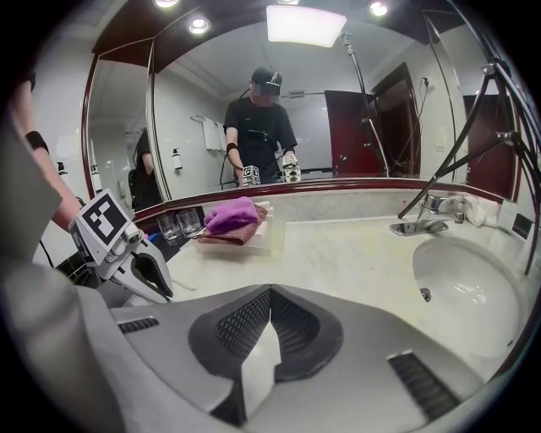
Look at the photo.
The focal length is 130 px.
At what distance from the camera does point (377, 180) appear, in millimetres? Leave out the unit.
322
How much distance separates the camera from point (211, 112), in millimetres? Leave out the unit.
1187
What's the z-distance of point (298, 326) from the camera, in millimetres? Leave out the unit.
63
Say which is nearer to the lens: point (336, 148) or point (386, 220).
point (386, 220)
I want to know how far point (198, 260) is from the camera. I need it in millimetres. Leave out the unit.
293
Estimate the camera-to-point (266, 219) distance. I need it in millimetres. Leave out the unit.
344
